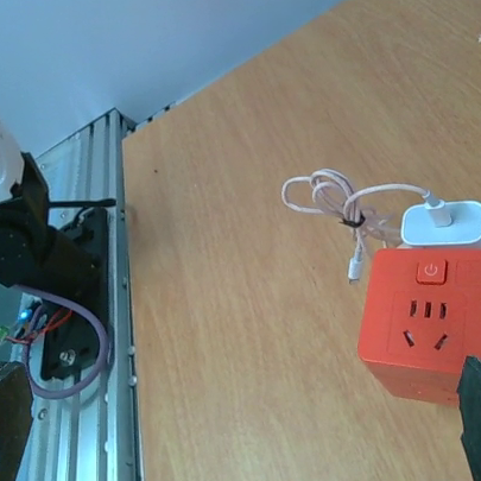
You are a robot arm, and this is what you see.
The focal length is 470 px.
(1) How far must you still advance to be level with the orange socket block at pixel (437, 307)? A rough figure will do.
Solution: 4in
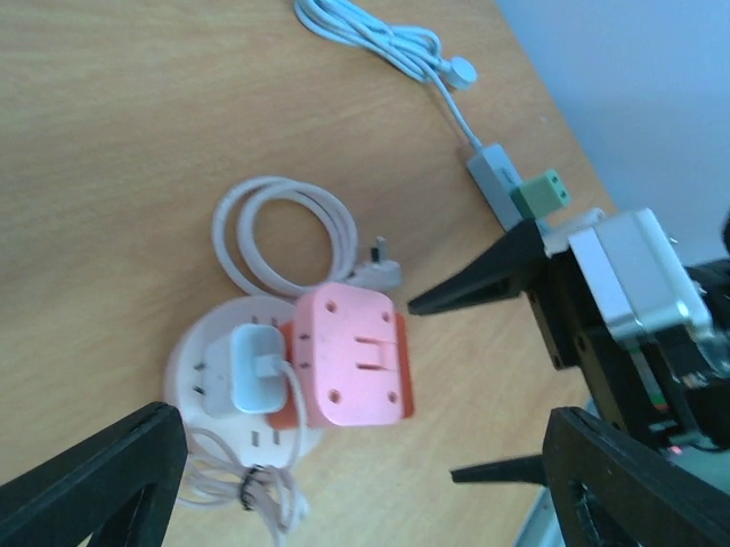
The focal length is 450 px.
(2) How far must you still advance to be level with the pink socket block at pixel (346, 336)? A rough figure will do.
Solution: 4in
